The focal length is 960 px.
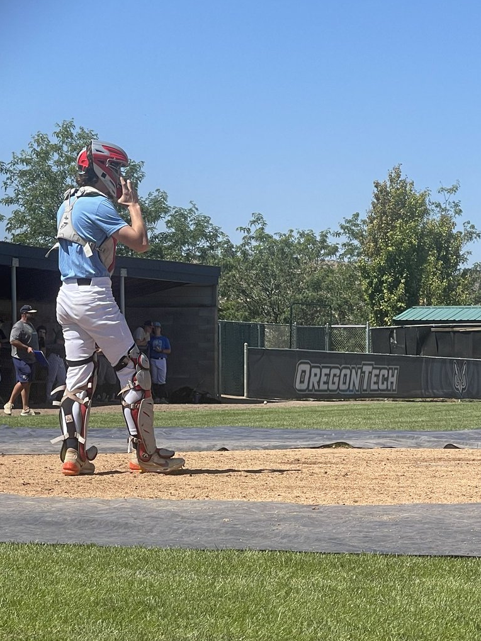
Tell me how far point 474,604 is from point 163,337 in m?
20.3

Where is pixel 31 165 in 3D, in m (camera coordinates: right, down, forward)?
(-13.11, -9.72, 60.10)

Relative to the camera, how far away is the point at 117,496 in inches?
243

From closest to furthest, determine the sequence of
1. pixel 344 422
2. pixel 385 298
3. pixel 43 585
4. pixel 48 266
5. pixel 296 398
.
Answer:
pixel 43 585 < pixel 344 422 < pixel 48 266 < pixel 296 398 < pixel 385 298

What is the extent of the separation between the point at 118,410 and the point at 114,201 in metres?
12.1

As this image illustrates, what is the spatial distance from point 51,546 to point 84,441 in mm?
2647

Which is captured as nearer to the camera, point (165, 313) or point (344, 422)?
point (344, 422)

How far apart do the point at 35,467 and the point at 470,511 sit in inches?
157

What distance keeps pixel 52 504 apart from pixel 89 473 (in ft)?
5.54

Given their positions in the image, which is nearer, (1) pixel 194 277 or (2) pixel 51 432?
(2) pixel 51 432

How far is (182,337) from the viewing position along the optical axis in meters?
27.4

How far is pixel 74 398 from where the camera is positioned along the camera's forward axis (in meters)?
7.20

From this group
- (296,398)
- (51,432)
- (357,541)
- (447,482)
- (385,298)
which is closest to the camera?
(357,541)

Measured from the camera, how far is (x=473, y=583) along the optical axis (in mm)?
3882

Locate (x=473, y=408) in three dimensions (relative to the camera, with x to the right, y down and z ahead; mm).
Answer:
(5396, 2053, 22231)

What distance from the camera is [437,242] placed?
204ft

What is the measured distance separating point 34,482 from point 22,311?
1112cm

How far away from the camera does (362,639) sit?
3.10 meters

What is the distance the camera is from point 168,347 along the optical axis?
23.6 metres

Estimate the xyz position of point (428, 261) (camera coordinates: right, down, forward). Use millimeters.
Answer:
(11189, -3502, 57223)

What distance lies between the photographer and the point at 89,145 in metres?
7.39

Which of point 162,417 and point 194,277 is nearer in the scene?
point 162,417

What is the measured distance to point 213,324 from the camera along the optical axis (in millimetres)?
26935
